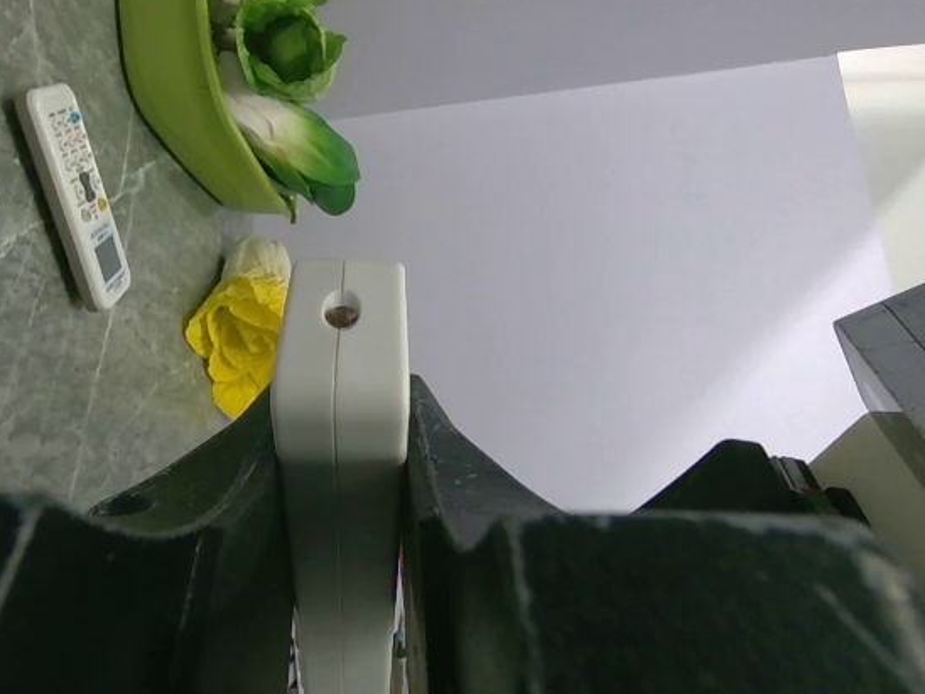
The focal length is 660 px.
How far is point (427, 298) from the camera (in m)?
0.92
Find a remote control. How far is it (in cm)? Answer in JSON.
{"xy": [53, 122], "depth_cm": 36.4}
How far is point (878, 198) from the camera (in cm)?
97.7
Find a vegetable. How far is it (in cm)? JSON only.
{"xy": [308, 157], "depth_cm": 63.5}
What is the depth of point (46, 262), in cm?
38.0
